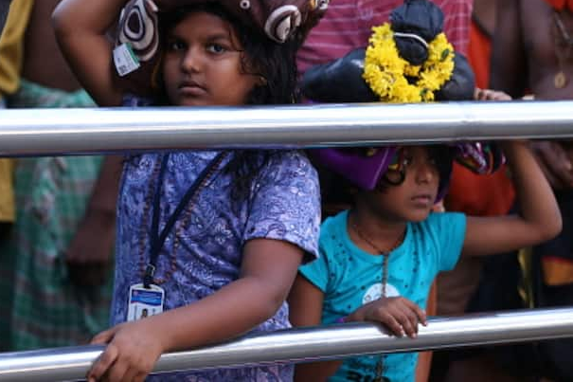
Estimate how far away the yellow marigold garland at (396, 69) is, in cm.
488.7
